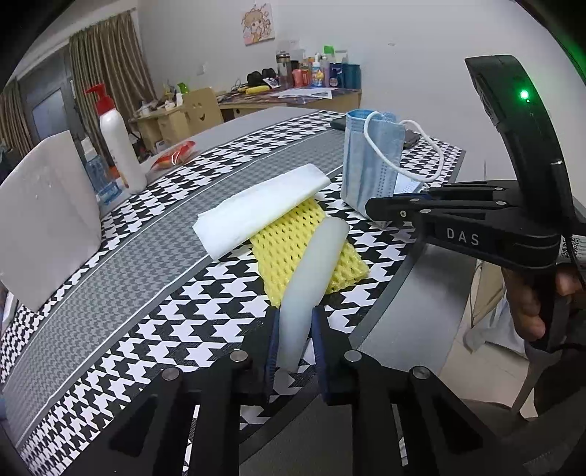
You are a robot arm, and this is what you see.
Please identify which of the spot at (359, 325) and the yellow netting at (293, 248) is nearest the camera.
The spot at (359, 325)
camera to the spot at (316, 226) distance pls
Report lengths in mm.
175 millimetres
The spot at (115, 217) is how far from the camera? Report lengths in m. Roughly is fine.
0.25 metres
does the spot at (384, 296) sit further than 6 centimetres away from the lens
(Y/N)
Y
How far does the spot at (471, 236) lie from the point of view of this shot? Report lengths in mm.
80 millimetres
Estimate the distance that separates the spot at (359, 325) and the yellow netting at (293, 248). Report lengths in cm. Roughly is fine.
7 centimetres
